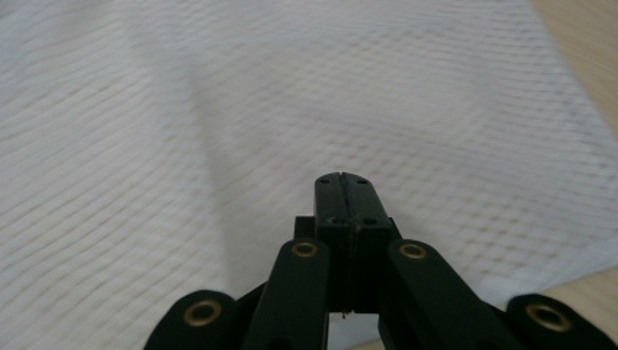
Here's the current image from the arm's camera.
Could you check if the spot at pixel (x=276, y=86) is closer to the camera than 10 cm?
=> no
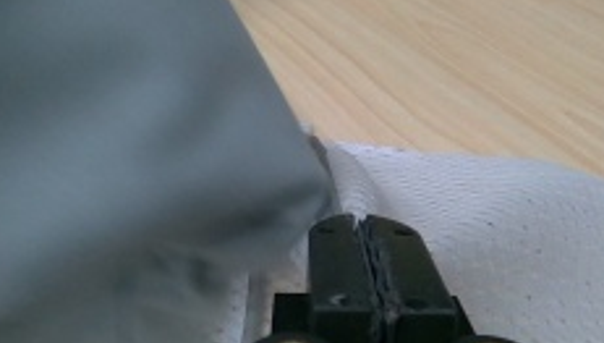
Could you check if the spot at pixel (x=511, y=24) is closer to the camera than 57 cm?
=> yes
